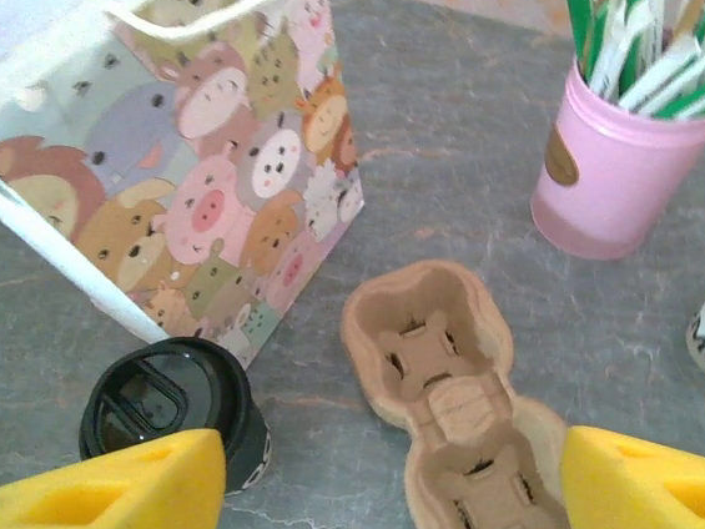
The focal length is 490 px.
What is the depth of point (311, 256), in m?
0.411
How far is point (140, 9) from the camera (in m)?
0.188
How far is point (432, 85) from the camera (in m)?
0.559
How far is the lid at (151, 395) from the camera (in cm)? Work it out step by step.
Physical size ≈ 7.4 cm
Edges: (88, 402), (235, 387)
Size in the image = √((235 − 88)² + (402 − 387)²) = 148 px
Depth = focal length × physical size ÷ size in the image = 490 × 7.4 ÷ 148 = 24.5 cm
